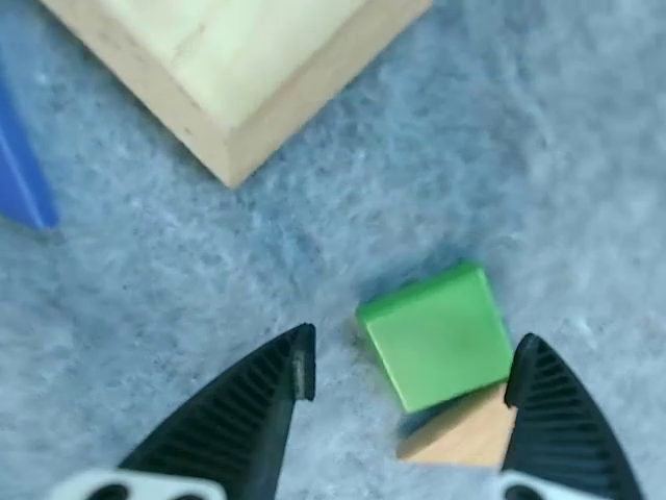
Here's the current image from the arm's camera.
Answer this for the image: the point at (460,136) closer to the camera than the point at (626,394)?

Yes

Estimate the camera's range to the green square @ (437,333). Tell me briefly.

0.125 meters from the camera.

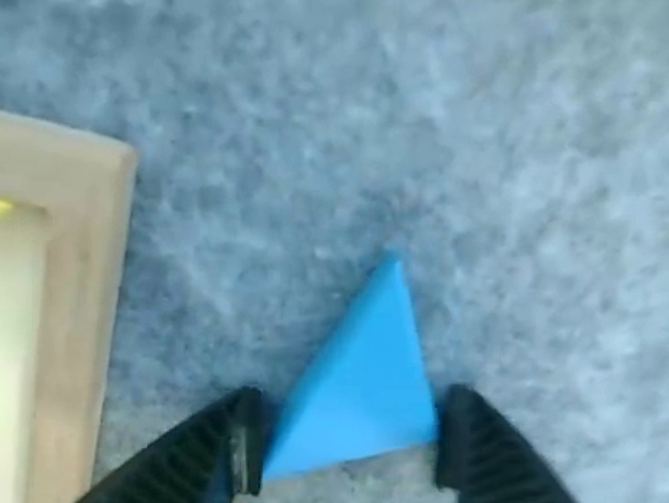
Estimate the camera's range to the light blue triangle @ (359,373). Tell me briefly.

0.105 meters from the camera.

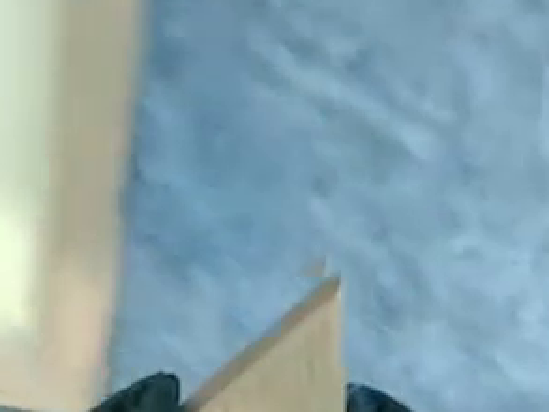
Estimate the camera's range to the square wooden tray @ (103,173). Tell me briefly.

0.135 meters from the camera.

